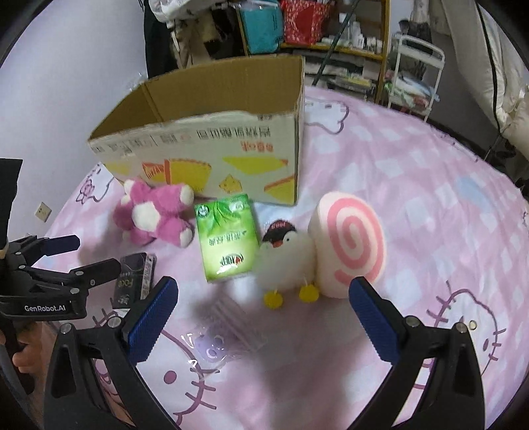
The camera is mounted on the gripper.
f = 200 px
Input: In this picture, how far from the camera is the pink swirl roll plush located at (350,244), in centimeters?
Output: The pink swirl roll plush located at (350,244) sits about 13.4 centimeters away.
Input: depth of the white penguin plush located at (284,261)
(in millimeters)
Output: Maybe 155 millimeters.
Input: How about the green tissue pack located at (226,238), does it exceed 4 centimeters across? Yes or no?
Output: yes
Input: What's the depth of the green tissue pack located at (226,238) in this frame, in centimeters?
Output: It's about 17.5 centimeters away.
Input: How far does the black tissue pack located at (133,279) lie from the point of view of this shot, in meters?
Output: Maybe 0.170 meters.
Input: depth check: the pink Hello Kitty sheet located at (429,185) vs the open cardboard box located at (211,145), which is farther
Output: It would be the pink Hello Kitty sheet.
